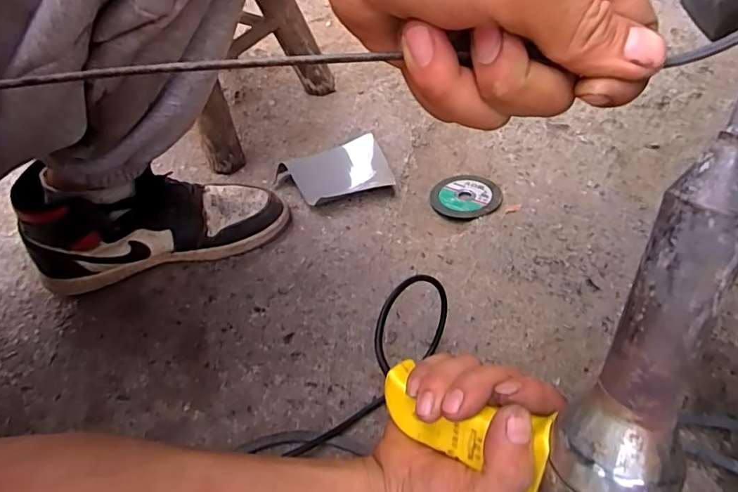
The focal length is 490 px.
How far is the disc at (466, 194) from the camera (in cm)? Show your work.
Endpoints: (429, 197), (502, 197)
True span: about 9.1 cm
Span in the image = 502 - 429 = 73 px
Distance = focal length * true span / span in the image = 490 * 9.1 / 73 = 61.1 cm
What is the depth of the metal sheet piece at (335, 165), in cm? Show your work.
Endpoints: (275, 184), (381, 149)
True span: about 14.0 cm
Span in the image = sqrt((381 - 275)^2 + (184 - 149)^2) = 112 px
Distance = focal length * true span / span in the image = 490 * 14.0 / 112 = 61.2 cm
